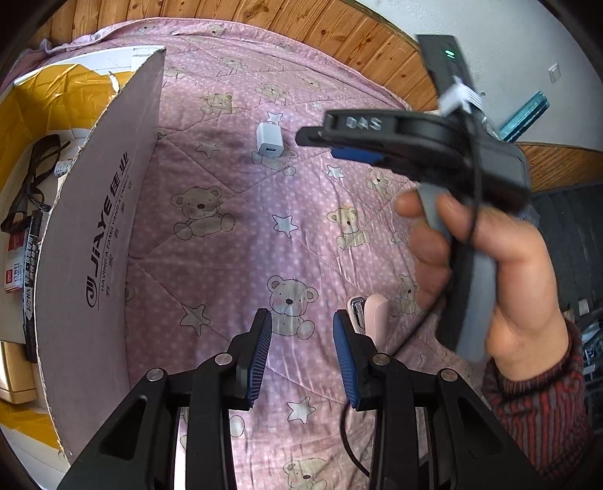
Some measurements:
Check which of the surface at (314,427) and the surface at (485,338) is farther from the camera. The surface at (314,427)
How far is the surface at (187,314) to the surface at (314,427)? 6.2 in
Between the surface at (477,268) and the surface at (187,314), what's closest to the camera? The surface at (477,268)
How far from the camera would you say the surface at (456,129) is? 3.1 in
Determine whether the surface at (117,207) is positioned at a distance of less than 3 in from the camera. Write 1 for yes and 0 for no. 0
